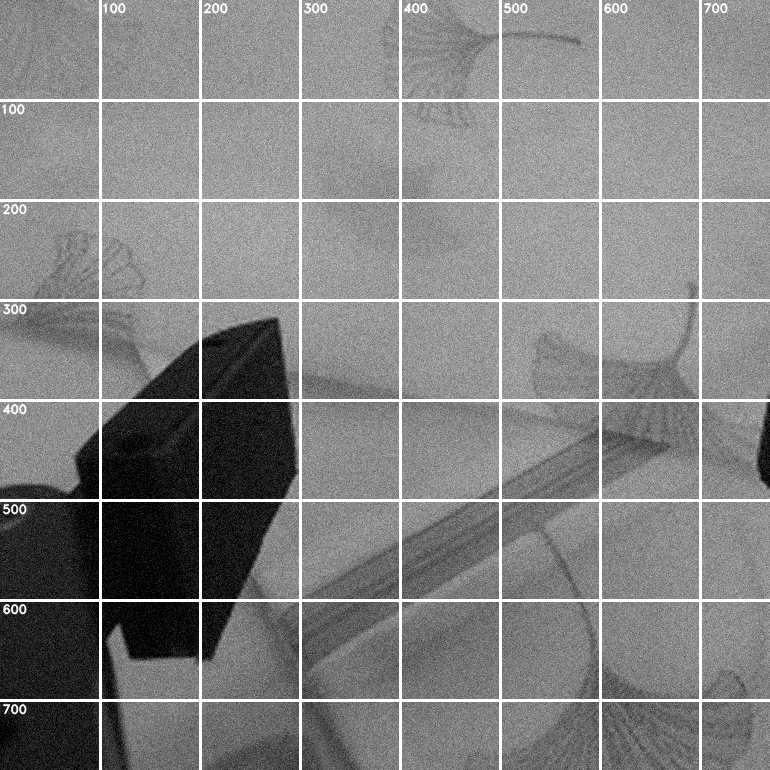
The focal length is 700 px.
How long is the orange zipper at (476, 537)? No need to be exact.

8 cm

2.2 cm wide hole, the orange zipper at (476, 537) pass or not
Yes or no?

Yes

